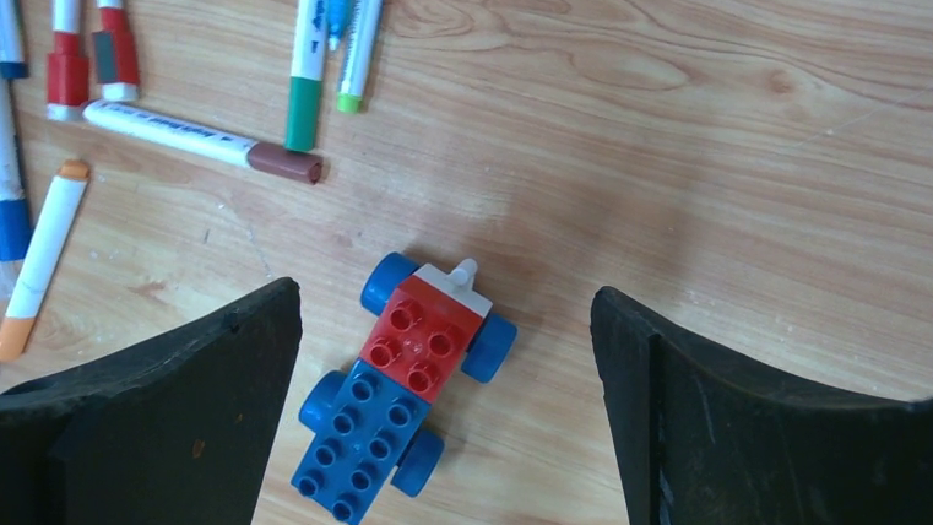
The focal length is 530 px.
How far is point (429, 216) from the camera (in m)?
0.224
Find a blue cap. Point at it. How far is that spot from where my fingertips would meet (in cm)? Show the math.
Where the fingertips would meet: pixel (444, 295), depth ≈ 14.9 cm
Blue cap: pixel (6, 212), depth ≈ 26.1 cm
Forward = object depth - fingertip depth = 26.1 - 14.9 = 11.2 cm
Right of the fingertips ≈ -22.4 cm
Down from the fingertips ≈ -2.7 cm
Total distance = sqrt(forward^2 + right^2 + down^2) = sqrt(11.2^2 + (-22.4)^2 + (-2.7)^2) = 25.2 cm
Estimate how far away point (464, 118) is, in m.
0.214
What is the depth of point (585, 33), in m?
0.199
